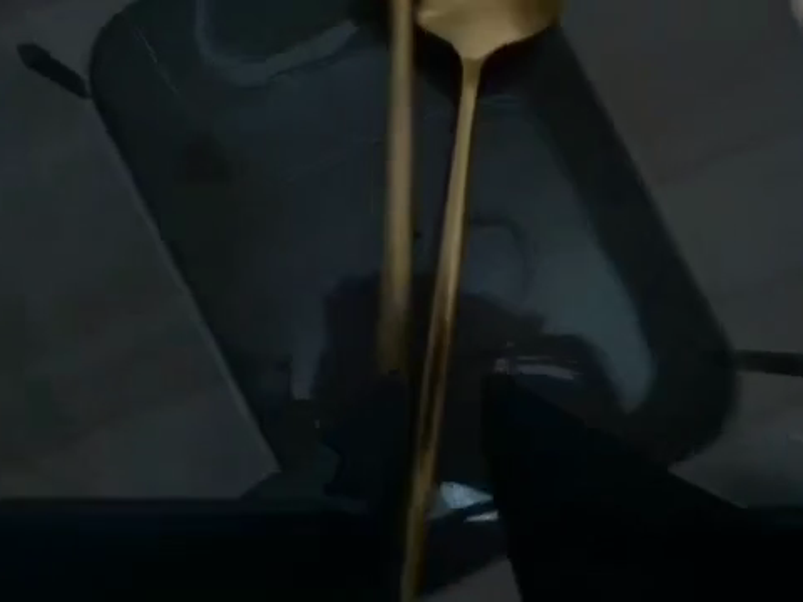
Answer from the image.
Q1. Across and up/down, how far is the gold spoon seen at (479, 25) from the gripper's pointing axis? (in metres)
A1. right: 0.009 metres / up: 0.075 metres

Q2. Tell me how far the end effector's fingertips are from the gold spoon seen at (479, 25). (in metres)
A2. 0.092 metres

